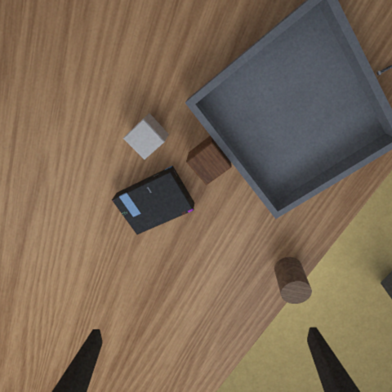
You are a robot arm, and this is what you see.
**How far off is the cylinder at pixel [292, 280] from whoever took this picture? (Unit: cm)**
Around 37.1 centimetres.

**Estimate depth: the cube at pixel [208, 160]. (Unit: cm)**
Around 31.6 centimetres.

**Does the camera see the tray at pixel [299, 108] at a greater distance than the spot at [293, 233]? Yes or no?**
No.

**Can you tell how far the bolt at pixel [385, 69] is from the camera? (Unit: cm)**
Around 29.4 centimetres.

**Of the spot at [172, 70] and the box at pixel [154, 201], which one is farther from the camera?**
The box at pixel [154, 201].

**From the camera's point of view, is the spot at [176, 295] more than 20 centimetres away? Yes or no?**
Yes.

